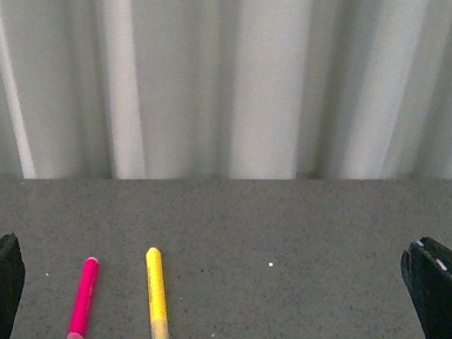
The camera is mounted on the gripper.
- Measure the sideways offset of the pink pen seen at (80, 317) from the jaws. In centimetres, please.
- 9.0 cm to the left to line up with the pink pen seen at (80, 317).
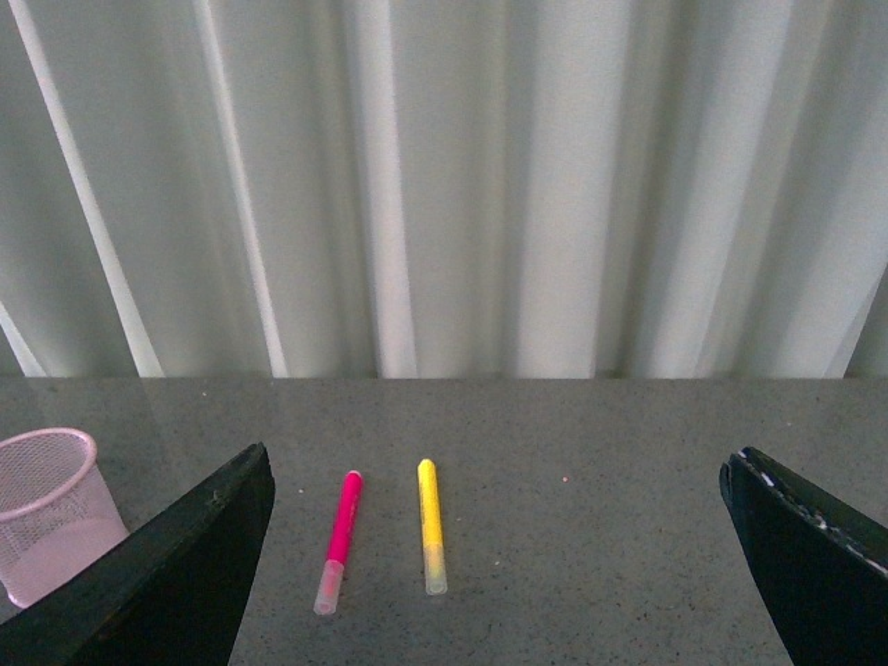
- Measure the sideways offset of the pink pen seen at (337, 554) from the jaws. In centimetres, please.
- 9.1 cm to the left to line up with the pink pen seen at (337, 554).
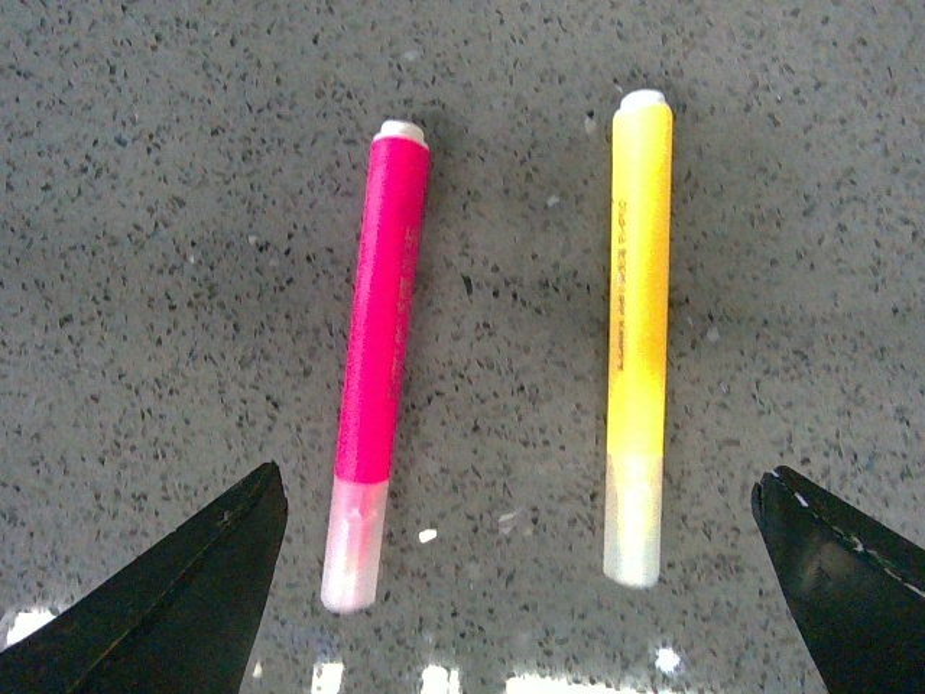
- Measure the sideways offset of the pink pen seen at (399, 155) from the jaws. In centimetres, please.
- 2.5 cm to the left to line up with the pink pen seen at (399, 155).
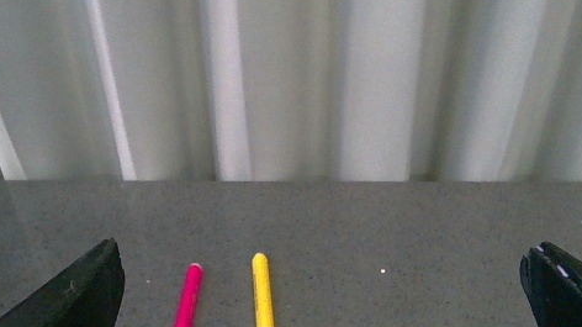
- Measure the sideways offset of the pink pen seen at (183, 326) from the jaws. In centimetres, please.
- 9.0 cm to the left to line up with the pink pen seen at (183, 326).
